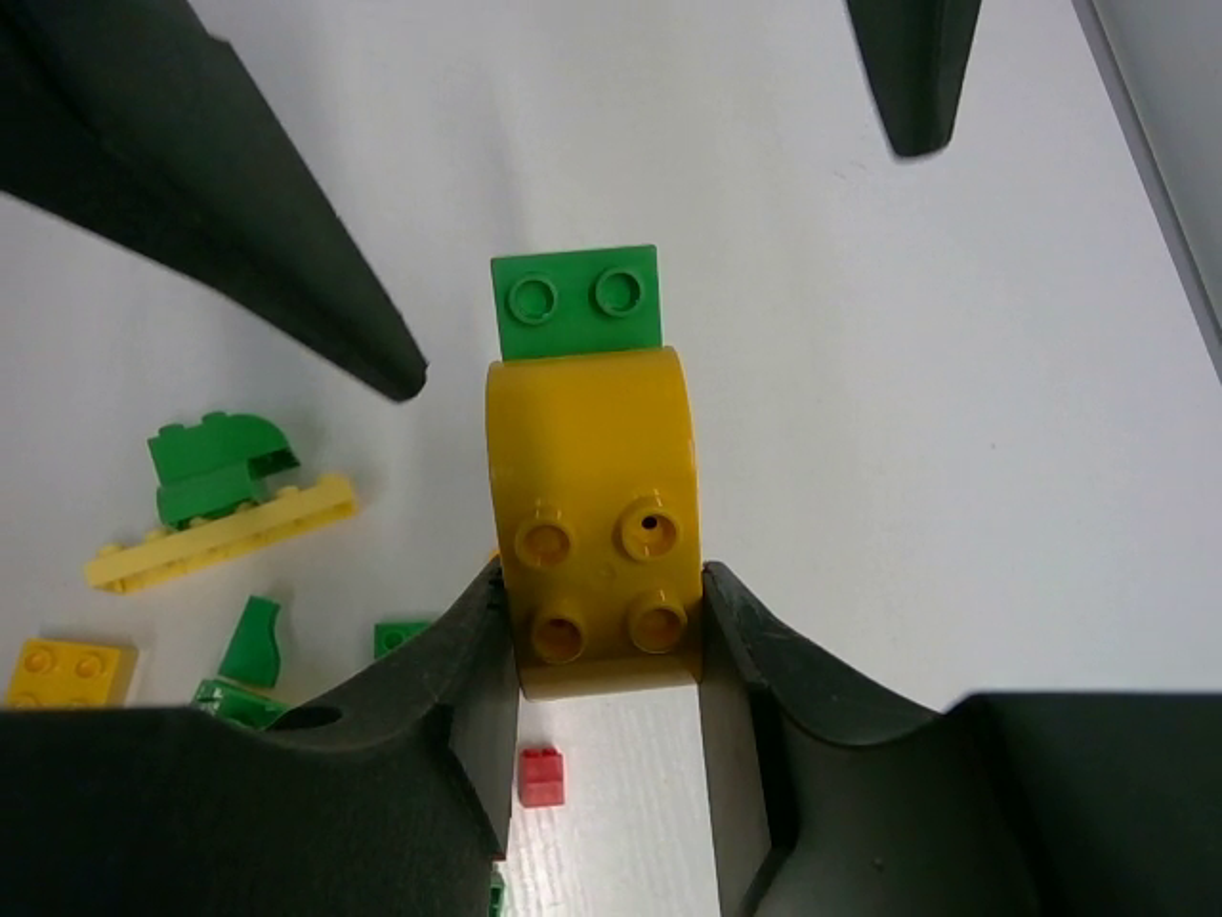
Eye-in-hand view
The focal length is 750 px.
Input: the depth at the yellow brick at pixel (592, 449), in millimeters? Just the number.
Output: 117
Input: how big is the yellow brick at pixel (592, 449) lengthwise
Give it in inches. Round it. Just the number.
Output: 2
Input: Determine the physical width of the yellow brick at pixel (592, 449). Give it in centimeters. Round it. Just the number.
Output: 3
